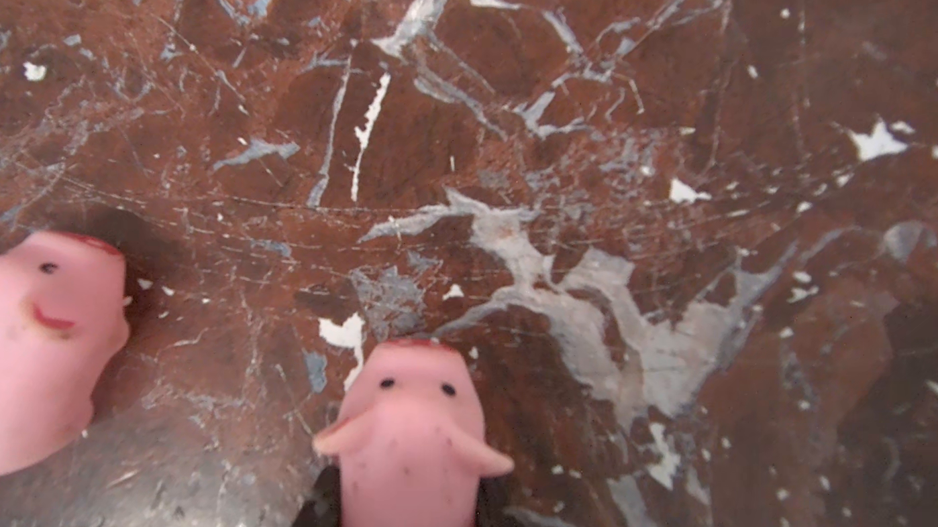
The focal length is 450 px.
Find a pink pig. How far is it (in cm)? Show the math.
Position in the image: (30, 332)
Edges: (7, 252), (26, 466)
Size in pixels = sqrt((26 - 7)^2 + (466 - 252)^2) = 215 px
Physical size: about 4.0 cm
Depth = focal length * physical size / size in pixels = 450 * 4.0 / 215 = 8.4 cm
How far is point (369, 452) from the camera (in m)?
0.079
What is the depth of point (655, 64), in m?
0.118
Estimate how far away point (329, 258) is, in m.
0.112
